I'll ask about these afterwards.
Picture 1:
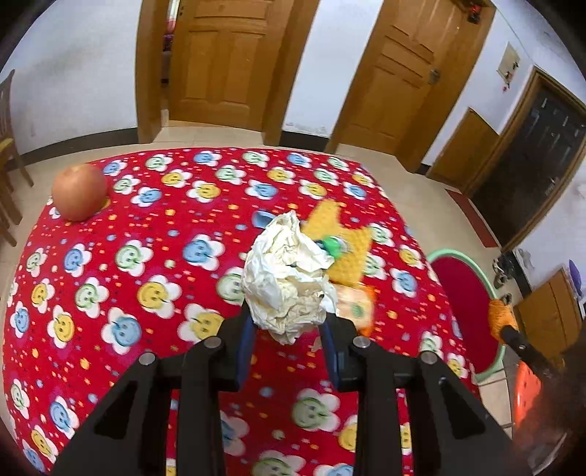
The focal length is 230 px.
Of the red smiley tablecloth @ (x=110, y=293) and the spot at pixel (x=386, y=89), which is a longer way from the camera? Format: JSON {"answer": "spot at pixel (x=386, y=89)"}
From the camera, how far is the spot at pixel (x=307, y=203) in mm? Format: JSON {"answer_mm": 281}
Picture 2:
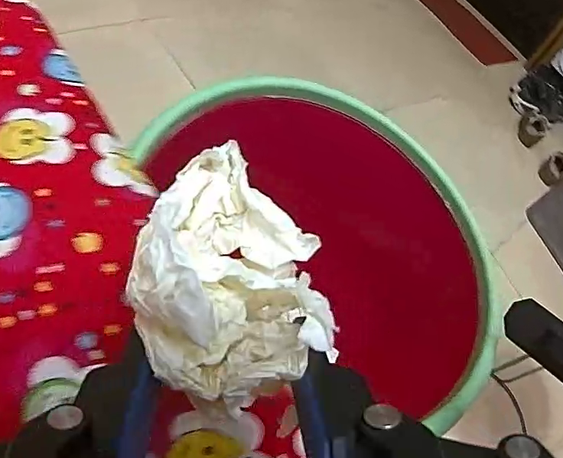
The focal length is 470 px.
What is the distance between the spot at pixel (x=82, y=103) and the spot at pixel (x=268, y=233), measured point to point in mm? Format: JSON {"answer_mm": 156}
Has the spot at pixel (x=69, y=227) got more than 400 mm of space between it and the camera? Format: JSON {"answer": false}
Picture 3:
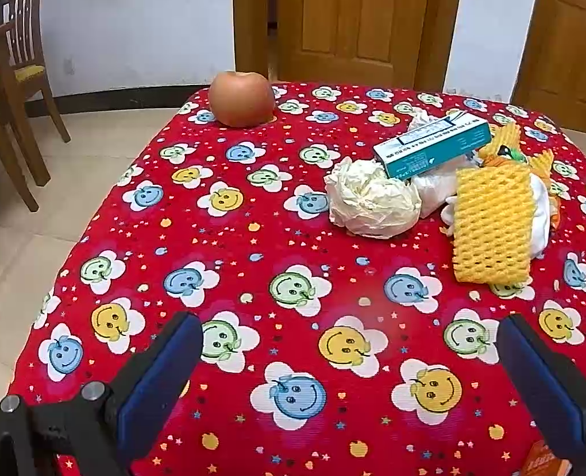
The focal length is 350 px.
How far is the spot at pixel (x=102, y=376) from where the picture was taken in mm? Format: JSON {"answer_mm": 175}
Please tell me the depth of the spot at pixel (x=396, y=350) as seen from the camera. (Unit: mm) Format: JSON {"answer_mm": 187}
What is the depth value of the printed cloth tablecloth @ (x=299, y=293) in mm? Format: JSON {"answer_mm": 221}
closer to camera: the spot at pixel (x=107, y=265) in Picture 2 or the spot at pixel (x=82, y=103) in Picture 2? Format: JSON {"answer": "spot at pixel (x=107, y=265) in Picture 2"}
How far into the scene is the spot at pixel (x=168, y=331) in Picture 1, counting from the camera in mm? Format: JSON {"answer_mm": 149}
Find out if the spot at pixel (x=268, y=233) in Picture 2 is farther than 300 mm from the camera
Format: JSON {"answer": false}
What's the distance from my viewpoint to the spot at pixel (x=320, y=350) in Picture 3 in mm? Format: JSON {"answer_mm": 191}
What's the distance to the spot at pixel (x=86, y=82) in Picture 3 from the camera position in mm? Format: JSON {"answer_mm": 1659}
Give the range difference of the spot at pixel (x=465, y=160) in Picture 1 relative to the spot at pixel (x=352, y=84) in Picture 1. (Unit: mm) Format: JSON {"answer_mm": 579}
